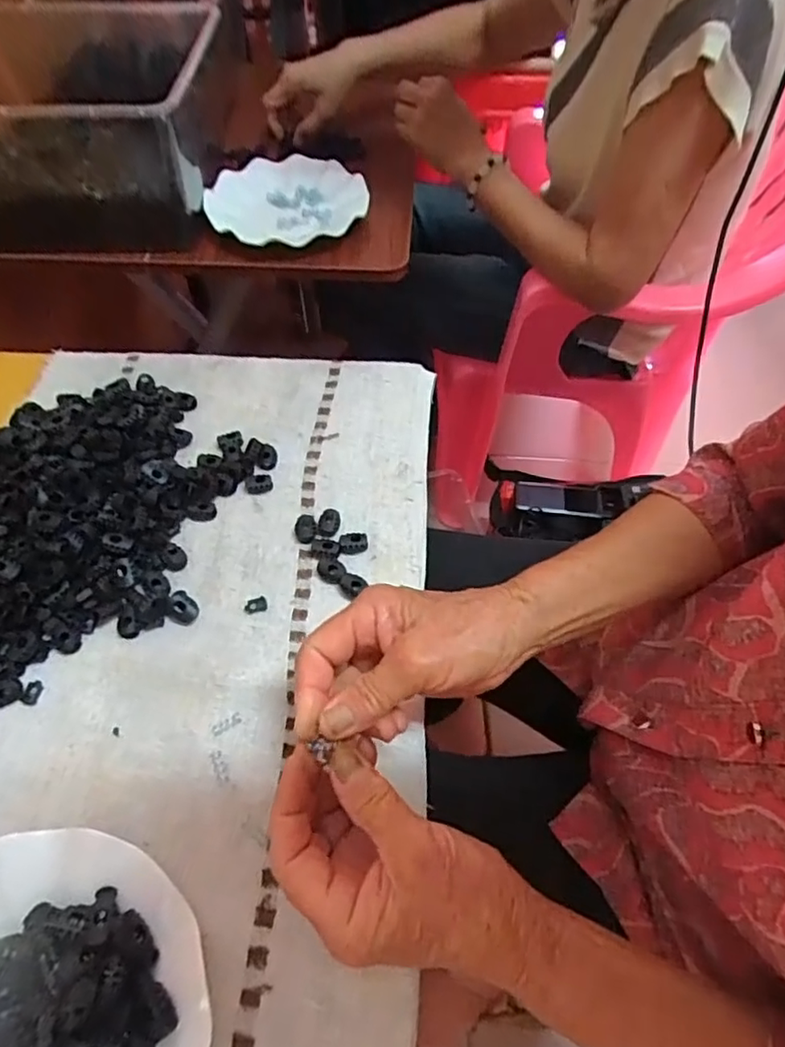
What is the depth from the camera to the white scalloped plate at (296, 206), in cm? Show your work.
Edge pixels: (203, 201), (369, 201)
Physical size across the line of sight ≈ 19.8 cm
Size in pixels = 369 − 203 = 166 px
Focal length ≈ 590 px
Depth = focal length × physical size / size in pixels = 590 × 19.8 / 166 = 70.4 cm
